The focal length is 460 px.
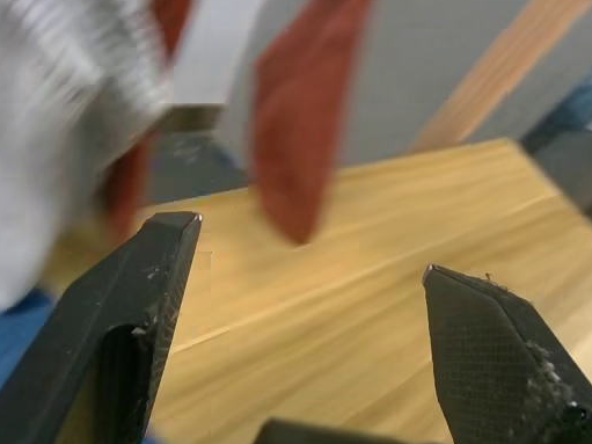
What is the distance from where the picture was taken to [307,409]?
263 mm

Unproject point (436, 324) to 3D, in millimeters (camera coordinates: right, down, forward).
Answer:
(30, 22, 98)

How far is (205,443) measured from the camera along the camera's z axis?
9.35 inches

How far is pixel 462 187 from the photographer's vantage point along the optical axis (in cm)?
43.1

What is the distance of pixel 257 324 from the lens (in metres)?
0.292

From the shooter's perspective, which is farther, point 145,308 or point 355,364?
point 355,364

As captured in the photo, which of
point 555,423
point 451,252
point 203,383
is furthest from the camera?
point 451,252

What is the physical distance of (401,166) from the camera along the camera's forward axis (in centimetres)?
43.2

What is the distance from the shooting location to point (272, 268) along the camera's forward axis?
1.060 feet

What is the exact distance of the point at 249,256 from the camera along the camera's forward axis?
32.5 cm

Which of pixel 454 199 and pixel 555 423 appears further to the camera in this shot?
pixel 454 199

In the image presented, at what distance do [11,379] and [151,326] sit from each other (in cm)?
1.8

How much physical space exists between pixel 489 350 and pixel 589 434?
19 millimetres

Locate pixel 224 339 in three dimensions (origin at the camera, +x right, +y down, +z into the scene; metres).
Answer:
(-0.045, 0.073, 0.280)

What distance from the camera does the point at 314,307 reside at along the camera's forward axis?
309 millimetres

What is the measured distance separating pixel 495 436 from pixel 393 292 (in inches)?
10.32

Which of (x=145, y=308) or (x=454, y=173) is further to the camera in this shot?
(x=454, y=173)

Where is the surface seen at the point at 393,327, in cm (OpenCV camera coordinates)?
(6.7, 7.2, 31.2)

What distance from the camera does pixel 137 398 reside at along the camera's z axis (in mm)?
66

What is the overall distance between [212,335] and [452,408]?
0.214 metres

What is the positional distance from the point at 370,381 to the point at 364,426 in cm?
2.8

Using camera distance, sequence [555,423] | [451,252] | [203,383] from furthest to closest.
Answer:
1. [451,252]
2. [203,383]
3. [555,423]
